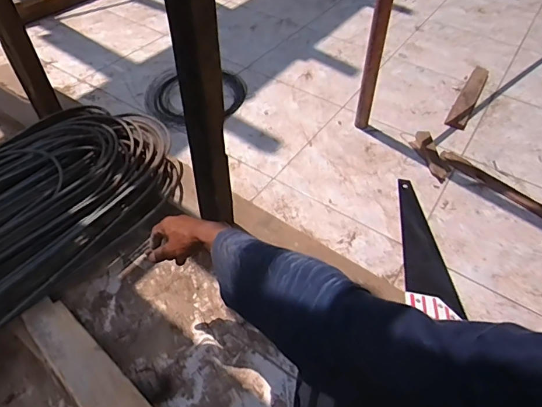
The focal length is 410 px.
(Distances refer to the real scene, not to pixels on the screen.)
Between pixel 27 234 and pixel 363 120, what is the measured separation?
926 mm

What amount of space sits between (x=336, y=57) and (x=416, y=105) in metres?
0.387

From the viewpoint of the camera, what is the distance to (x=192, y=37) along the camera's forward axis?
0.581 m

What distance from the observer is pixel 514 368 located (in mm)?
277

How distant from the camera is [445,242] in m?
0.990

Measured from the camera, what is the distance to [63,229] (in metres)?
0.860

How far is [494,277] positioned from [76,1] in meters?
1.929

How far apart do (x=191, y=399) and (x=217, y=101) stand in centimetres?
53.1

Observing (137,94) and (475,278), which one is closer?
(475,278)

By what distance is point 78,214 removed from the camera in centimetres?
86.6

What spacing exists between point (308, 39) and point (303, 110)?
45.7cm

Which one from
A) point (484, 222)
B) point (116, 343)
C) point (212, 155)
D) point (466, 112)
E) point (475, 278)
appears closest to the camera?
point (212, 155)

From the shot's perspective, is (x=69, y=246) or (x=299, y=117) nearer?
(x=69, y=246)

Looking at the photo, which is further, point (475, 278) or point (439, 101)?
point (439, 101)

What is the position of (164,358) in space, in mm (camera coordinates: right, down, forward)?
(-202, 294, 811)

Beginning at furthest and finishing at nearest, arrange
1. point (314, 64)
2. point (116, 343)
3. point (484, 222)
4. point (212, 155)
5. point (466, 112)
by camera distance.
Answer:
point (314, 64) > point (466, 112) > point (484, 222) > point (116, 343) > point (212, 155)

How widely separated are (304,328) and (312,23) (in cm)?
158.0

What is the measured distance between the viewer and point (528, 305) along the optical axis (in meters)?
0.885

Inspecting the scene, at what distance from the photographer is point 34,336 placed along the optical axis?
2.501 feet

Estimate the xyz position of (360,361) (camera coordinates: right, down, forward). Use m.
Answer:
(0.081, 0.140, 0.371)

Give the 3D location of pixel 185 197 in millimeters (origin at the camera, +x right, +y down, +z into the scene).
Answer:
(-206, -18, 1002)

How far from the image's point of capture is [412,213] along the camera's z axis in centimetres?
102.1

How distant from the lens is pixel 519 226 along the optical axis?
1013mm
